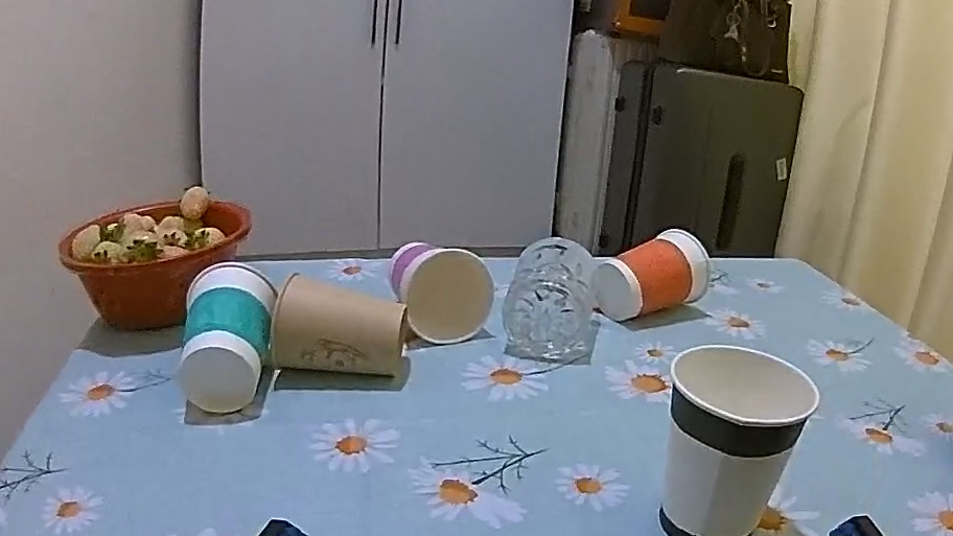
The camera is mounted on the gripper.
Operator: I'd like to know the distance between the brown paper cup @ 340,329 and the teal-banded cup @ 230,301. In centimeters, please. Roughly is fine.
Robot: 8 centimeters
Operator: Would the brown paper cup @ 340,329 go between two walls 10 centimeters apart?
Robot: yes
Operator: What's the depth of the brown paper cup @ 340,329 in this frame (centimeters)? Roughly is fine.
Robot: 41 centimeters
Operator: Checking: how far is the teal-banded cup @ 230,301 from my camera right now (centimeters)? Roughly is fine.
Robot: 39 centimeters
